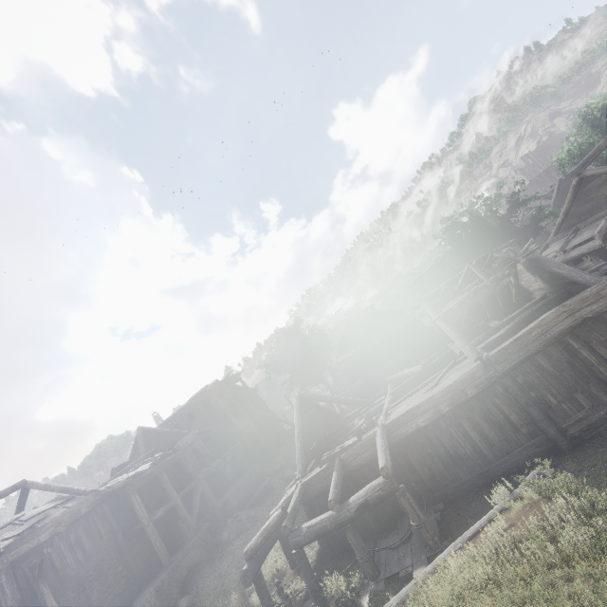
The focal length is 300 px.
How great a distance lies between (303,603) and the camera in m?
11.0

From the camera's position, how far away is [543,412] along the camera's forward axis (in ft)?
33.6

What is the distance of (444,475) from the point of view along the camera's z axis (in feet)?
36.6

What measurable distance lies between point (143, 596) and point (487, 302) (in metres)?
24.1

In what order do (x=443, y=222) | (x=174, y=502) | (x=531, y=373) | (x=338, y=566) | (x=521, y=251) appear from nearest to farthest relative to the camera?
1. (x=531, y=373)
2. (x=338, y=566)
3. (x=521, y=251)
4. (x=174, y=502)
5. (x=443, y=222)

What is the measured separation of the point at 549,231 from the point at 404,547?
4645 cm

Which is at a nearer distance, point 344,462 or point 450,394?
point 450,394

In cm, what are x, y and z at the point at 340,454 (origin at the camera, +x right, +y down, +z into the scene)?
(157, 634, 1271)

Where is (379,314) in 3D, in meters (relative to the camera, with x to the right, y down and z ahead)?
(7.86, 1.12, 31.25)

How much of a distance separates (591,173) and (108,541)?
33.0 meters

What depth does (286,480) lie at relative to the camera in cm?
2302

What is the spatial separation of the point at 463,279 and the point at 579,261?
41.1 ft

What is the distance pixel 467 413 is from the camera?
11.1 m

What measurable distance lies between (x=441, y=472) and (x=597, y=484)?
4.40 metres

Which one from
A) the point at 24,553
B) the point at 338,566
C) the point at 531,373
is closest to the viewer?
the point at 531,373

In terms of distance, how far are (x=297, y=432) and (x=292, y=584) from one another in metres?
5.92

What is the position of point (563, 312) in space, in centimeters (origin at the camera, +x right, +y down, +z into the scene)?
(881, 30, 1027)

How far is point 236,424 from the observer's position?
31.0m

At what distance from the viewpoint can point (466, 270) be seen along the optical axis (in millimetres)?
13711

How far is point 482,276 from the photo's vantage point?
42.7 feet

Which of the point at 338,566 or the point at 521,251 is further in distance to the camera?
the point at 521,251

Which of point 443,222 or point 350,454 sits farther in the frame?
point 443,222

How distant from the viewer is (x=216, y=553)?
1805cm
